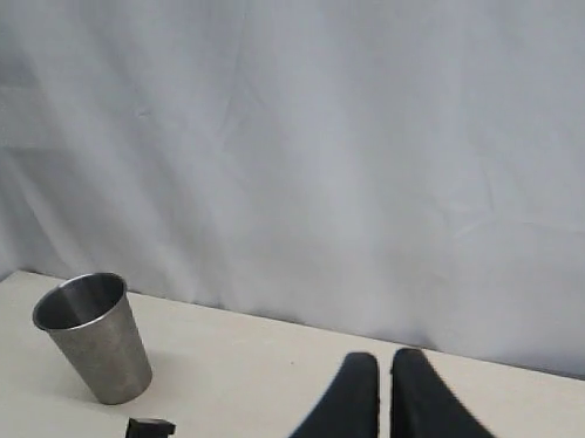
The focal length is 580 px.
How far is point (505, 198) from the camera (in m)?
0.511
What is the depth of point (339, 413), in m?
0.088
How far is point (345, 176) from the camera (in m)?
0.556
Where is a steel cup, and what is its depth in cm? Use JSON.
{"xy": [94, 337], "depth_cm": 55.9}
